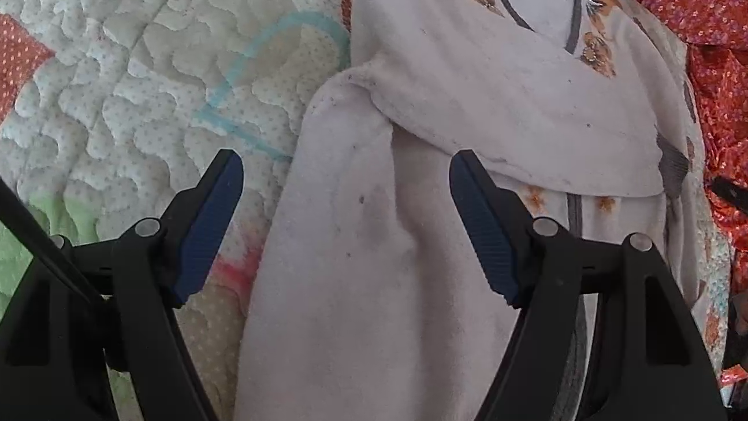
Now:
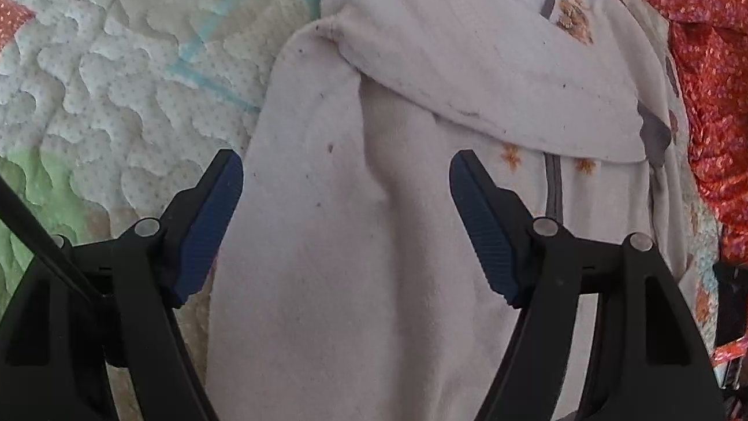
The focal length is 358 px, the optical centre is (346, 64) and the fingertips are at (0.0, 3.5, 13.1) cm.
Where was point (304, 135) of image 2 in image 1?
[336, 187]
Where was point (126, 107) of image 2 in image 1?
[152, 155]
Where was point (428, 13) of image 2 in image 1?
[458, 54]
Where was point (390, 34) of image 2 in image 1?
[422, 80]
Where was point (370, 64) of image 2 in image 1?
[402, 114]
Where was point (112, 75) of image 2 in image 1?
[137, 120]
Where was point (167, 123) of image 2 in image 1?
[195, 171]
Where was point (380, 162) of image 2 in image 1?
[410, 212]
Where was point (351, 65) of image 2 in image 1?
[383, 115]
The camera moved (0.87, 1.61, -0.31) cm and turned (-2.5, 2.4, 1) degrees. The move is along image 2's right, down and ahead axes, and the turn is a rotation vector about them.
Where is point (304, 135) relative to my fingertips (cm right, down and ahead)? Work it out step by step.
Match in image 1: (336, 187)
Lens distortion: too large to triangulate
Depth by eye ≈ 16.6 cm
Right of the camera = (x - centre x) · depth / focal length = (304 - 346) · 16.6 / 358 = -1.9 cm
Down from the camera = (y - centre y) · depth / focal length = (135 - 64) · 16.6 / 358 = 3.3 cm
From the fingertips = (right, down, depth) - fingertips = (-1.9, 3.3, 16.6) - (0.0, 3.5, 13.1) = (-1.9, -0.2, 3.5) cm
Between the fingers? no
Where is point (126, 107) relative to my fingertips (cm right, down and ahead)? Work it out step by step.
Match in image 1: (152, 155)
Lens distortion: too large to triangulate
Depth by eye ≈ 13.7 cm
Right of the camera ≈ -9.8 cm
Down from the camera ≈ 1.9 cm
From the fingertips = (right, down, depth) - fingertips = (-9.8, 1.9, 13.7) - (0.0, 3.5, 13.1) = (-9.8, -1.6, 0.6) cm
Between the fingers? no
